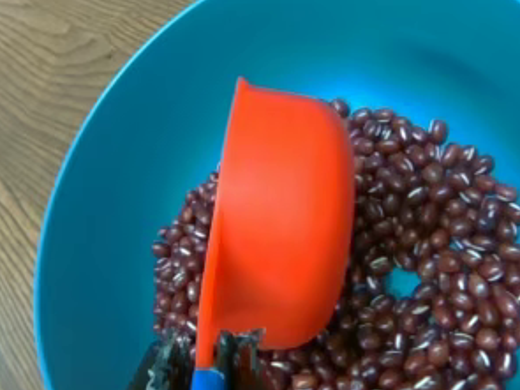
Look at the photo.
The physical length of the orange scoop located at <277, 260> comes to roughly 54 mm.
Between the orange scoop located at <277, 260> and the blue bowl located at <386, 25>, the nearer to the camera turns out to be the orange scoop.
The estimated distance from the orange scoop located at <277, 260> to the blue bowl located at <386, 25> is 109 mm.
